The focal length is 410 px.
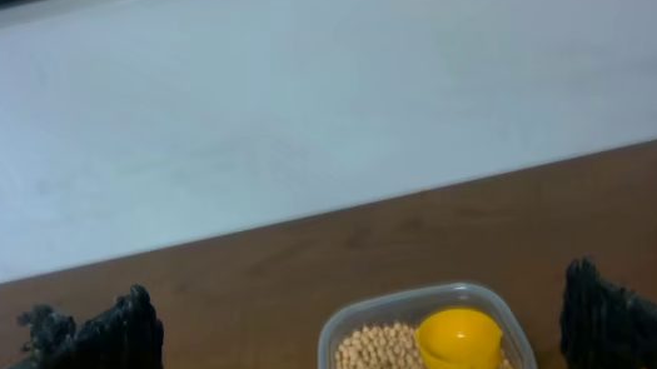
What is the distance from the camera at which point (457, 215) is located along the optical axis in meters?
0.570

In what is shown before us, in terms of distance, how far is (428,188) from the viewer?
2.113 feet

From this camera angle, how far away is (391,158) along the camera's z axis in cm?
61.6

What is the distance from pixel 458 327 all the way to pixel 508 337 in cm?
3.9

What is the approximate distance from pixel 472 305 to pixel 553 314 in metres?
0.111

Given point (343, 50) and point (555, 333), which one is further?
point (343, 50)

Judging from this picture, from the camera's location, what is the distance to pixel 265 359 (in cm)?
42.5

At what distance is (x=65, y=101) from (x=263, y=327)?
1.308 feet

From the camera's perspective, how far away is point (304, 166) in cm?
61.4

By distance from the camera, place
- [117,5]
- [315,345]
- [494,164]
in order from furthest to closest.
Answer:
[494,164], [117,5], [315,345]

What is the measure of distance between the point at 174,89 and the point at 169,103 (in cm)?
2.1

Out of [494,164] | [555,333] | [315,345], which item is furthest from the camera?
[494,164]

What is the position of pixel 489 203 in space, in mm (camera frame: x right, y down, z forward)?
(234, 27, 578)

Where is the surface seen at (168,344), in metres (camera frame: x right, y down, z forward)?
(-0.182, 0.183, 0.475)

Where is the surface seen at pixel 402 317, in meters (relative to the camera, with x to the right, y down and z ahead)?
(0.066, 0.118, 0.363)

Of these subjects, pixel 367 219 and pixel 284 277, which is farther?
pixel 367 219

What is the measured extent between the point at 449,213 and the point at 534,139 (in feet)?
0.622

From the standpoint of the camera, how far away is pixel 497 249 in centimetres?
49.4

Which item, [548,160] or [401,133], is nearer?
[401,133]

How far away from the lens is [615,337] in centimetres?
7.0

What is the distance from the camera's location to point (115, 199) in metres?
0.622

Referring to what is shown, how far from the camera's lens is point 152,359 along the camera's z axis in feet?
0.329

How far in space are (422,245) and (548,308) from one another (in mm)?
167
